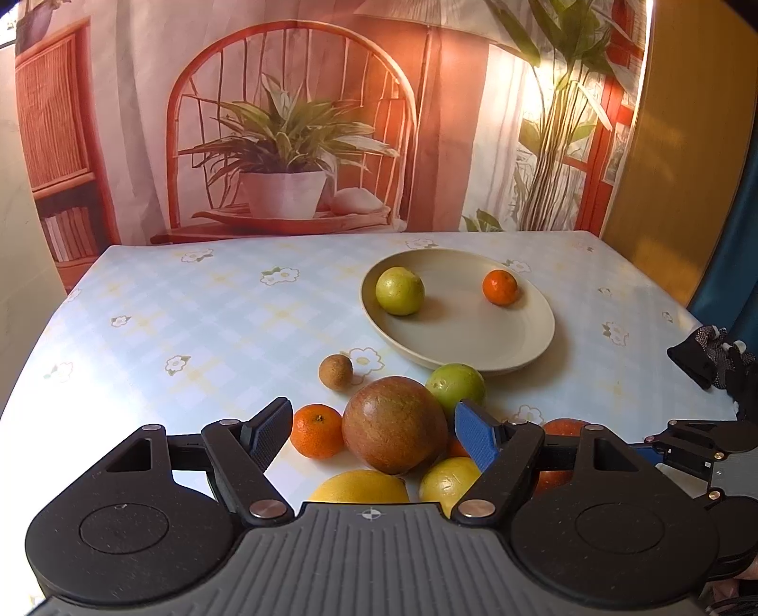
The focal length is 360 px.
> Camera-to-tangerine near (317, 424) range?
roughly 8.4 inches
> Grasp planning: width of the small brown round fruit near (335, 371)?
roughly 1.0 inches
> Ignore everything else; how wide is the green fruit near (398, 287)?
roughly 1.8 inches
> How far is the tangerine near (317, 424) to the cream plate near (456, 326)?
roughly 7.1 inches
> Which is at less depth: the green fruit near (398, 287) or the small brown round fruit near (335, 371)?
the small brown round fruit
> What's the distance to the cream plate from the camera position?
roughly 13.3 inches
